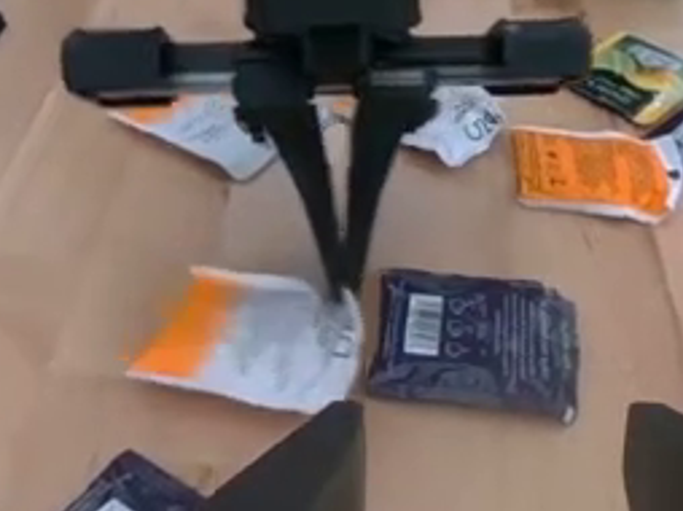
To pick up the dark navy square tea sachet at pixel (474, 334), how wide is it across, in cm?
7.3 centimeters

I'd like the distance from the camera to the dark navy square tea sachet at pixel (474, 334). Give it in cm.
32.2 centimeters

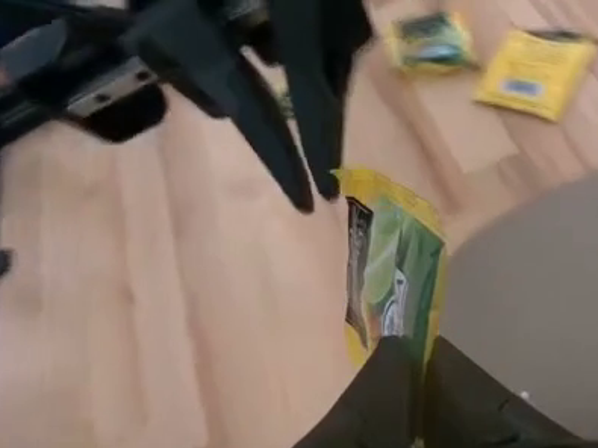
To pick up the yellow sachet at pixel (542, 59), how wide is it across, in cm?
6.6 centimeters

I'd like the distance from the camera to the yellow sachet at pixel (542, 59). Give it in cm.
36.0 centimeters

